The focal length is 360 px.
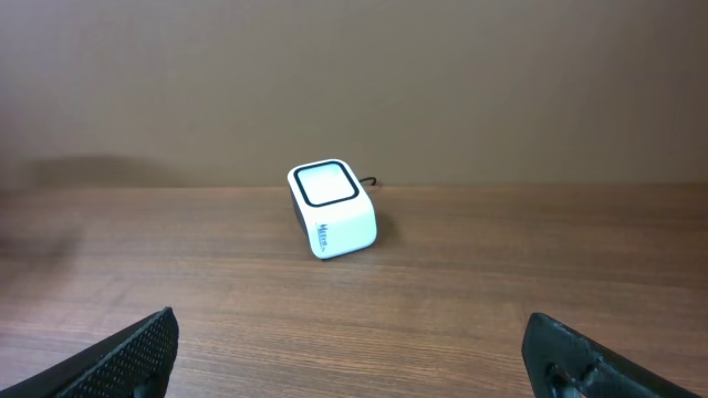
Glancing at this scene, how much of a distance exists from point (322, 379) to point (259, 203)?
380 millimetres

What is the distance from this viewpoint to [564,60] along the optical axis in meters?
0.50

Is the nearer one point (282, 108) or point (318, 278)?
point (318, 278)

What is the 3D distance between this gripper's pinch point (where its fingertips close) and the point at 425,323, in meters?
0.27

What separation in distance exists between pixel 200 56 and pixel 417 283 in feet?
1.66

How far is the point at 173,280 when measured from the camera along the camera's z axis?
1.455ft

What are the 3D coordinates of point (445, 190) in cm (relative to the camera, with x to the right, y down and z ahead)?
(15.8, -1.2, 59.9)

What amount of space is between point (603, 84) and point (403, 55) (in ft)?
0.94

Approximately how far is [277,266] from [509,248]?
288mm

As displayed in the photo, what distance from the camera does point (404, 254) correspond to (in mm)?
447

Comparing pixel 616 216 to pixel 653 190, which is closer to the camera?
pixel 616 216

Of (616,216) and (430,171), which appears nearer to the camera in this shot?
(616,216)

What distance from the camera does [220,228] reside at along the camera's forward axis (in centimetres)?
55.7

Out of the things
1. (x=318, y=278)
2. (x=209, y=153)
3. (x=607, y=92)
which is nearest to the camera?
(x=318, y=278)

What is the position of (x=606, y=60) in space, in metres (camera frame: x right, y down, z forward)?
(0.353, -0.190, 0.489)

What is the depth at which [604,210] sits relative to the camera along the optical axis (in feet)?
1.63

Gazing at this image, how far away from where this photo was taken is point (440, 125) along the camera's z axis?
57.5 centimetres

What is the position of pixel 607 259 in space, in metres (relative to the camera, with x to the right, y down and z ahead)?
(0.290, 0.069, 0.401)

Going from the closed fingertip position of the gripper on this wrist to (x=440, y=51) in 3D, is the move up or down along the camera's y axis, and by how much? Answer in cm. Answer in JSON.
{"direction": "up", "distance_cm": 25.0}

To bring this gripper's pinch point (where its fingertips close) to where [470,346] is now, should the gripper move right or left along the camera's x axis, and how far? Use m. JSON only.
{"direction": "right", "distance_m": 0.106}

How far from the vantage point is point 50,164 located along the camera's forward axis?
2.523 feet

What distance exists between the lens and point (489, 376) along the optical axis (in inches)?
11.21

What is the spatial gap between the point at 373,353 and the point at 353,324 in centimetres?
4.0

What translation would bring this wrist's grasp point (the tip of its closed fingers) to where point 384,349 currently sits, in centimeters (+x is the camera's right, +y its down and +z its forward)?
(3.1, 10.1, 22.4)

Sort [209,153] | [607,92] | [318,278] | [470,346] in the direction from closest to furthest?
[470,346] < [318,278] < [607,92] < [209,153]

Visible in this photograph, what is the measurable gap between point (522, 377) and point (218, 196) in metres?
0.56

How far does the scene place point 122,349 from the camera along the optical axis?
0.237ft
